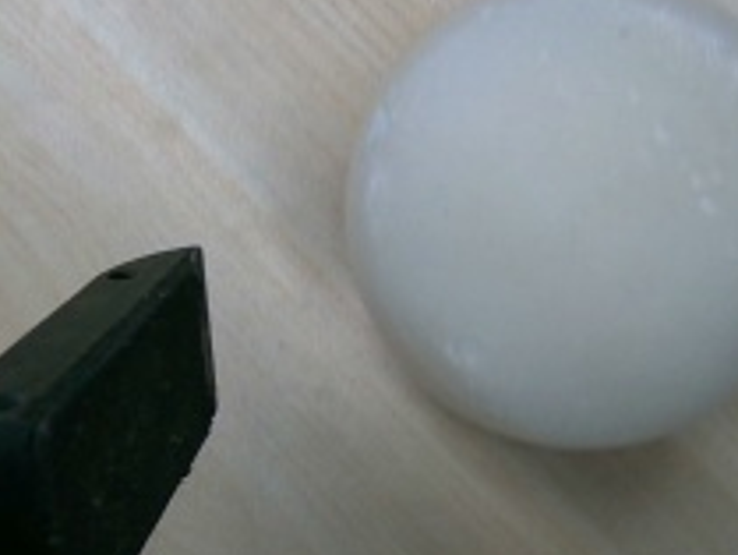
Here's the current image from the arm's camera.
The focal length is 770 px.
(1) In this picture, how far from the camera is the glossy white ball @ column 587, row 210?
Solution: About 97 mm
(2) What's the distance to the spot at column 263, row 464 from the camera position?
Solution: About 147 mm
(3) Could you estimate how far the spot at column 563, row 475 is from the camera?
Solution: About 138 mm
